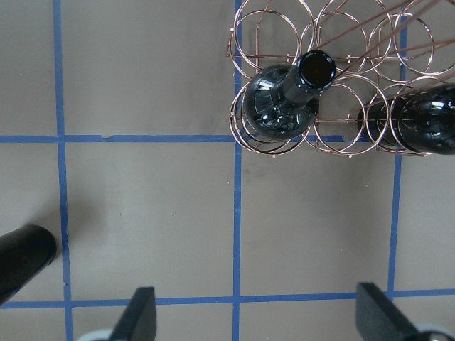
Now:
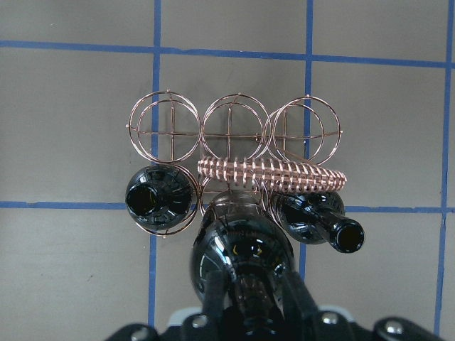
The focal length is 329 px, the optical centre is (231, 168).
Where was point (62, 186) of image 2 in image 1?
[139, 117]
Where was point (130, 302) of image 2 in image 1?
[214, 242]
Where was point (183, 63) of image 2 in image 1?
out of view
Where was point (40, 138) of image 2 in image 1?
[114, 64]
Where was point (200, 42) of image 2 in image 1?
out of view
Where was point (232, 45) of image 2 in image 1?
out of view
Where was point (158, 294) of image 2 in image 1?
[244, 233]
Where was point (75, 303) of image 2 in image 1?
[157, 244]
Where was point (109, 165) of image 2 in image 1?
[189, 94]
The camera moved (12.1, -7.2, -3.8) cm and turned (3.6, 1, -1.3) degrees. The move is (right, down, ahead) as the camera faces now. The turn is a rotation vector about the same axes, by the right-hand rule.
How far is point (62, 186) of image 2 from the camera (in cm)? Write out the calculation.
In image 1: (139, 117)
Lens distortion: small
Corrected for the turn = (139, 117) rotated by (-3.6, -1, 1.3) degrees = (134, 136)
Parallax in x = 134 - 62 = 72 px
Pixels from centre = 134 - 231 = -97 px
Depth = (focal length × move right - pixels from centre × move ahead) / parallax = (329 × 12.1 - (-97) × (-3.8)) / 72 = (3980.9 - 368.6) / 72 = 3612.3 / 72 = 50.2 cm
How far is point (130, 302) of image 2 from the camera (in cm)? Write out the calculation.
In image 1: (214, 242)
Lens distortion: small
Corrected for the turn = (214, 242) rotated by (-3.6, -1, 1.3) degrees = (206, 264)
Parallax in x = 206 - 130 = 76 px
Pixels from centre = 206 - 231 = -25 px
Depth = (focal length × move right - pixels from centre × move ahead) / parallax = (329 × 12.1 - (-25) × (-3.8)) / 76 = (3980.9 - 95) / 76 = 3885.9 / 76 = 51.1 cm
